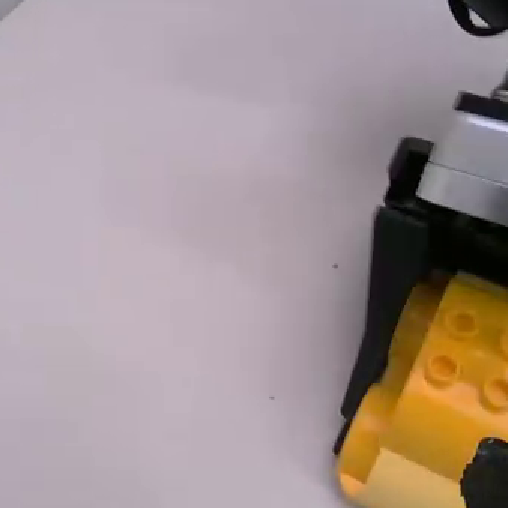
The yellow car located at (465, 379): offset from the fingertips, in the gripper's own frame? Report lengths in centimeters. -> right: 9.2 cm, then down: 4.5 cm, then forward: 8.0 cm
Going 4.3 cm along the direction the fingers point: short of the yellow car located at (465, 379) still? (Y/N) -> Y
